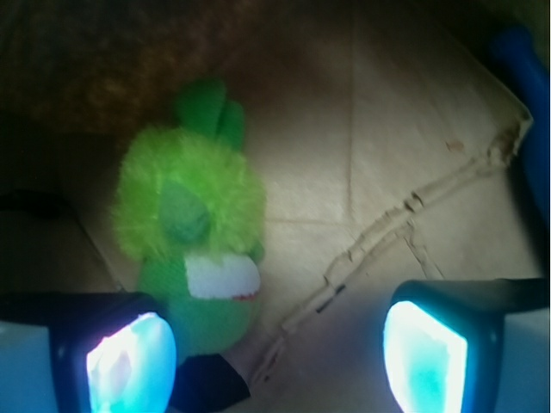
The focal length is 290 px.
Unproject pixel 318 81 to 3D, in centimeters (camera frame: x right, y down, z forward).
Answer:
(2.3, -5.2, 11.2)

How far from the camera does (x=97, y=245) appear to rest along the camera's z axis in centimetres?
11.5

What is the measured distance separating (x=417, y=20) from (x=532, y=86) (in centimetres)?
5.1

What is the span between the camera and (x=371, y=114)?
4.33 inches

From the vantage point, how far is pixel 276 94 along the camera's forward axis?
114mm

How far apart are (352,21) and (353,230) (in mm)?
86

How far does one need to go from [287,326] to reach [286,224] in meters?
0.039

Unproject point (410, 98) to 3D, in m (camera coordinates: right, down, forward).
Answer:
(0.059, -0.044, 0.109)

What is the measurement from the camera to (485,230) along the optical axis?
103 mm

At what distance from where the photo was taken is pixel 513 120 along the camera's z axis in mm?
102

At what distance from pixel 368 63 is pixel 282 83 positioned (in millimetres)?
35

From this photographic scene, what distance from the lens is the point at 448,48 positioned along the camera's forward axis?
0.108 m

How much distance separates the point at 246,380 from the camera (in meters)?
0.109

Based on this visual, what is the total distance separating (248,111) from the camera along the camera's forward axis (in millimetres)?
114
